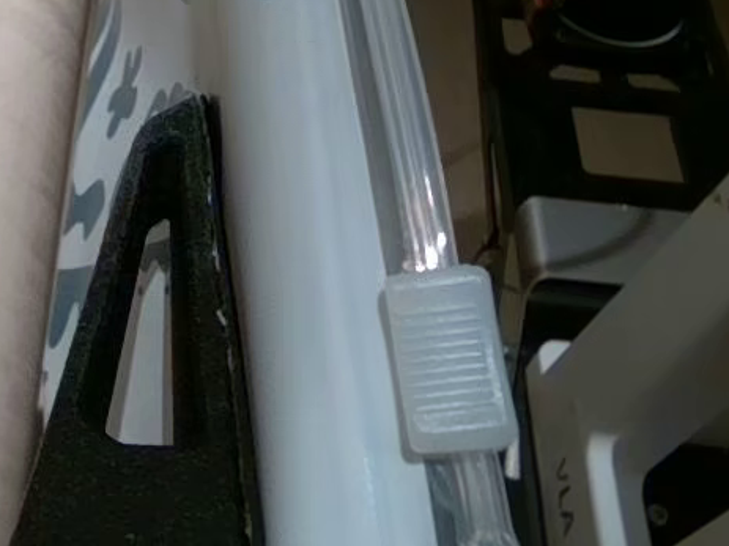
1. Which is nearer to us in this shot, pixel (709, 33) or the spot @ (312, 247)?
the spot @ (312, 247)
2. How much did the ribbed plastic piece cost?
Can't tell from the photo.
3. Find the distance between pixel (207, 402) and the spot @ (312, 247). Report lengths in centimetres.
about 1.5 centimeters
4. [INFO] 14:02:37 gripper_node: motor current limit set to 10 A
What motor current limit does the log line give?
10 A
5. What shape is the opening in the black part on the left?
The opening is roughly a tall, narrow triangle with its top cut off.
6. distance camera pixel (673, 285)
Report lengths in centimetres.
about 42.3 centimeters
7. From where this photo was taken, how far away is pixel (7, 235)? Report lengths in centimetres.
about 29.0 centimeters
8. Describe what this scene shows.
A close-up shows a long, smooth white object with a clear plastic strip or tube beside it and a frosted, ribbed plastic piece attached. A rough black part with a cut-out stands on the left, in front of a pale surface with grey printed shapes. Black and light grey machine-like parts are on the right.
